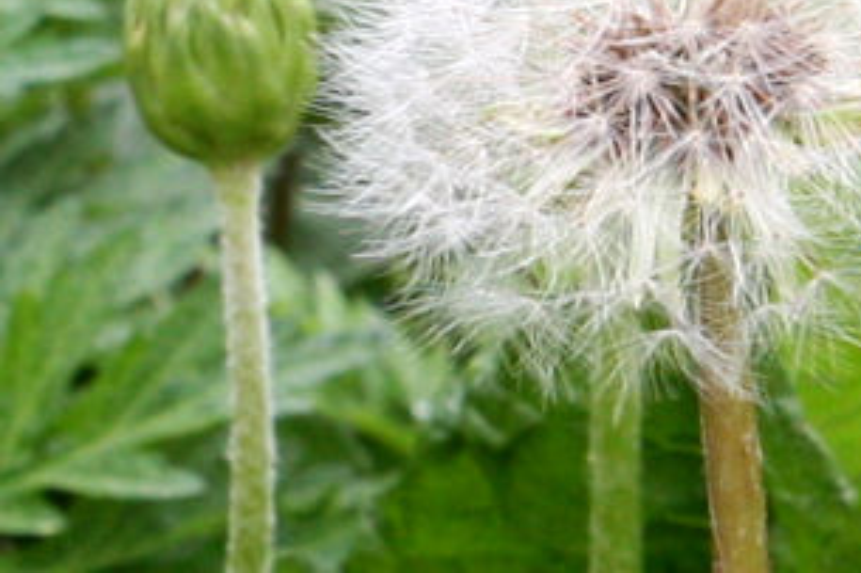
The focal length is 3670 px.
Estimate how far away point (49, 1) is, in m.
0.282
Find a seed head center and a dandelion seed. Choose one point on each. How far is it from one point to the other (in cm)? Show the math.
Seed head center: at (693, 77), depth ≈ 21.3 cm
Dandelion seed: at (695, 83), depth ≈ 21.3 cm
Offset in the image plane ≈ 0.0 cm
Depth offset = 21.3 - 21.3 = 0.0 cm
Total distance = sqrt(offset in the image plane^2 + depth offset^2) = sqrt(0.0^2 + 0.0^2) = 0.0 cm
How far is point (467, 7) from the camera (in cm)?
21.9
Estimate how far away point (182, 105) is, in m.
0.223
